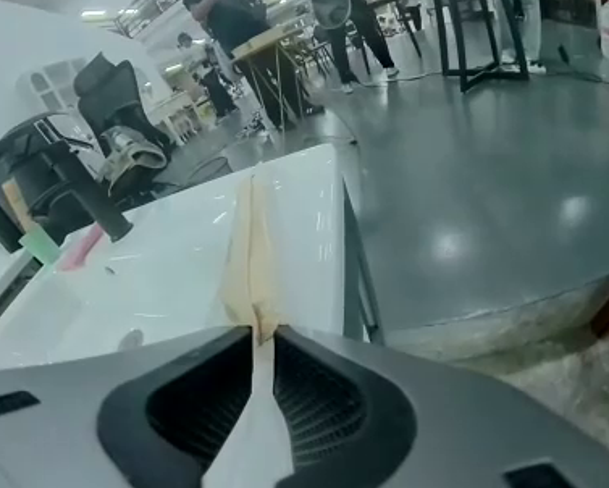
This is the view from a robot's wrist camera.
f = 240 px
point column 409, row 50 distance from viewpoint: 2.52 meters
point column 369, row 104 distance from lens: 1.74 meters
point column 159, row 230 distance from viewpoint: 0.30 meters
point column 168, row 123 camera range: 3.36 meters
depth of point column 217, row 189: 0.31 meters
